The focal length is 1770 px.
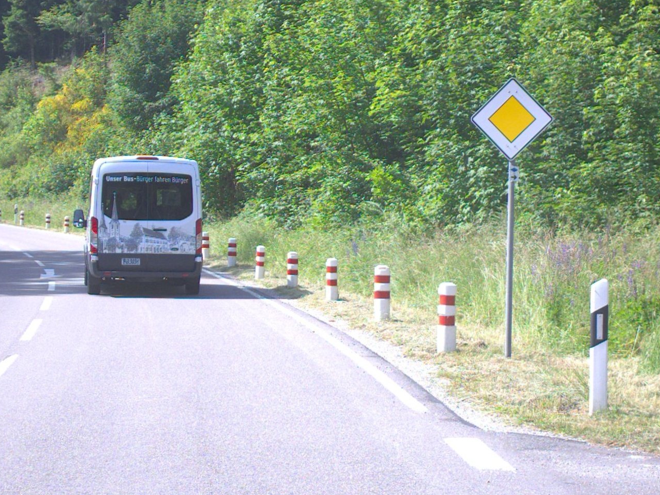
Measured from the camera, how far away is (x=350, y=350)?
19.0 metres

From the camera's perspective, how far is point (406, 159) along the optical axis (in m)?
44.6

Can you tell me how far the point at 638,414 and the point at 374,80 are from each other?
3106cm

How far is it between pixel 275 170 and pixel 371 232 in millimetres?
10445

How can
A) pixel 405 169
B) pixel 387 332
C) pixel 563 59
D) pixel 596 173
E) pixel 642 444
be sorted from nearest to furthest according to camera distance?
pixel 642 444 < pixel 387 332 < pixel 596 173 < pixel 563 59 < pixel 405 169

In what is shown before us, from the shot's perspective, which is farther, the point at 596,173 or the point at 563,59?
the point at 563,59

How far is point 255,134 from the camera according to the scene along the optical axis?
53.4 m

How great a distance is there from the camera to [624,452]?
1148cm

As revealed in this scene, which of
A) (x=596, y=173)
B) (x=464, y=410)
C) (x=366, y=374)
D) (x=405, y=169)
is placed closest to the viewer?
(x=464, y=410)

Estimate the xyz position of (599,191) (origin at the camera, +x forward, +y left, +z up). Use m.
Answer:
(31.64, -4.79, 0.99)

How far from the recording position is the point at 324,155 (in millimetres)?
43566

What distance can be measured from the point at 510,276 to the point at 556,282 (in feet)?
9.31

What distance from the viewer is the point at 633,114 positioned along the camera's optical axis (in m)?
29.0

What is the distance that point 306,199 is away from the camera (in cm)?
5111

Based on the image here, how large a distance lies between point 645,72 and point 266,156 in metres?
24.8

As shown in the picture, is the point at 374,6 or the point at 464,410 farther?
the point at 374,6

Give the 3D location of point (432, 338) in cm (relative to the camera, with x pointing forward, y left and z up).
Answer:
(1976, -114, -100)

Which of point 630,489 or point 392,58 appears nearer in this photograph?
point 630,489

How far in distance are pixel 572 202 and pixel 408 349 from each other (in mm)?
11447

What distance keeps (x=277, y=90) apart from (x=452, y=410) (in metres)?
43.8

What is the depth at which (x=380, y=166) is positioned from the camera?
145 feet

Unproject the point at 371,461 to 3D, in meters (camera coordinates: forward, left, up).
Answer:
(10.84, -0.25, -1.30)

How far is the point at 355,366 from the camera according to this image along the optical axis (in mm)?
17206
